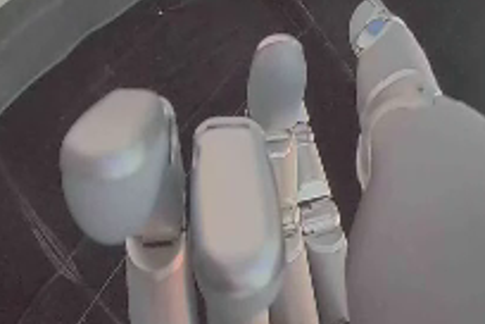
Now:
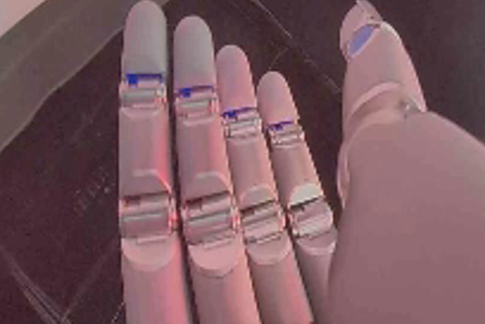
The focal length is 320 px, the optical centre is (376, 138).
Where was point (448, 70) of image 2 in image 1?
[463, 73]
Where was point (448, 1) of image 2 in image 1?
[468, 5]
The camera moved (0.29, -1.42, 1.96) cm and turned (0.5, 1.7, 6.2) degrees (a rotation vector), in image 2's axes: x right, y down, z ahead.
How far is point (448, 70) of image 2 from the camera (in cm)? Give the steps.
In image 1: (463, 73)
Lens distortion: too large to triangulate
Depth by eye ~ 107.7 cm
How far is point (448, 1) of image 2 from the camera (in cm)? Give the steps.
In image 1: (468, 5)
Lens distortion: too large to triangulate
Depth by eye ~ 97.6 cm
